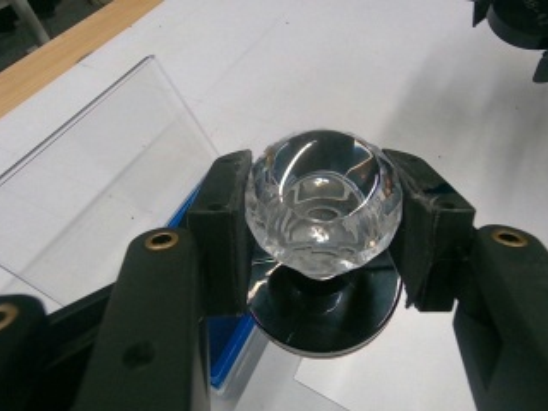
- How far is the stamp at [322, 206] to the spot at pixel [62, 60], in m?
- My estimate is 0.430 m.
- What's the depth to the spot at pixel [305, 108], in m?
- The camera is 0.328 m from the spot at pixel [305, 108].
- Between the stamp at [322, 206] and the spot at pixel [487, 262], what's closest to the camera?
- The spot at pixel [487, 262] is in front.
